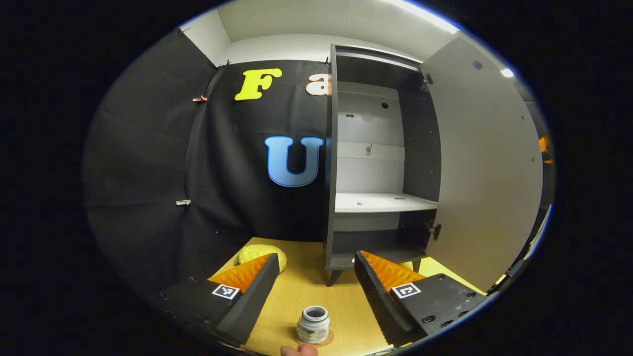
With pixel [396, 119] set to zero depth, pixel [261, 72] sits at 13.7 centimetres.
The distance of pixel [301, 73] from pixel [396, 119] is about 70.9 centimetres.
The photo places pixel [301, 73] at a depth of 84.0 centimetres.
From where the picture was taken, pixel [293, 161] is about 84.0 centimetres away.
The estimated depth of pixel [275, 141] from the camera is 83.1 centimetres.
Along the camera's viewing axis, pixel [215, 95] is 77.5 centimetres out.
